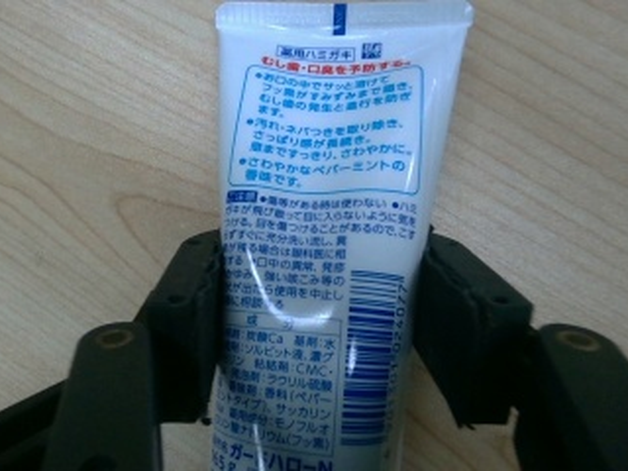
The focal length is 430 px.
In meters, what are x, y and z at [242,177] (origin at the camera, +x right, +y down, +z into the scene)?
(-0.014, -0.011, 0.084)

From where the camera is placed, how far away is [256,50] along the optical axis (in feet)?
0.286

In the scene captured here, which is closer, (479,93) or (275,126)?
(275,126)

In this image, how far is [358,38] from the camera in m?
0.086

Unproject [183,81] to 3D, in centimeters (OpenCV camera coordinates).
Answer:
(-3.5, -4.1, 11.2)

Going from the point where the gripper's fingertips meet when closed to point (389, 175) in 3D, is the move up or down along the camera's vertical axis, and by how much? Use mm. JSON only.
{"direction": "up", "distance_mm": 18}

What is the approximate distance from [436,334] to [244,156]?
5.0 cm

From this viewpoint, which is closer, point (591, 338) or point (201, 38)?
point (591, 338)

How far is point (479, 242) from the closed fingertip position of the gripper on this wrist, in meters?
0.043

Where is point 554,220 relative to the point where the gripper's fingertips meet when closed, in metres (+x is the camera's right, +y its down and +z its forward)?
(0.062, -0.010, 0.002)

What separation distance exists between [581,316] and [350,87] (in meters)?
0.084

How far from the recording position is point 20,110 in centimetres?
11.0

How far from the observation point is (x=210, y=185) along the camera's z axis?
0.112m

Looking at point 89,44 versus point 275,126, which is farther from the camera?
point 89,44

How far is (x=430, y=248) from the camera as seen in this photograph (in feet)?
0.289

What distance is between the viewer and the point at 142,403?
0.053 m

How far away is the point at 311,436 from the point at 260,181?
4.9 centimetres

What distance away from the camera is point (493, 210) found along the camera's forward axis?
11.4 centimetres

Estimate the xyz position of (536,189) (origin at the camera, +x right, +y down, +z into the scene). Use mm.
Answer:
(57, -12, 114)

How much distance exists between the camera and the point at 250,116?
8.5 cm

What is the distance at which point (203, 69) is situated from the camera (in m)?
0.112

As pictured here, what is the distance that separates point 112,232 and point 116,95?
37 mm

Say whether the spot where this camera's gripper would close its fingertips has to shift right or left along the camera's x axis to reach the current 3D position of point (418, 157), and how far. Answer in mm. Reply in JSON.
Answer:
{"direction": "right", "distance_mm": 20}

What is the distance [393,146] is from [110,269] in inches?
3.12

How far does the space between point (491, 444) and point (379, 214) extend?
0.073m
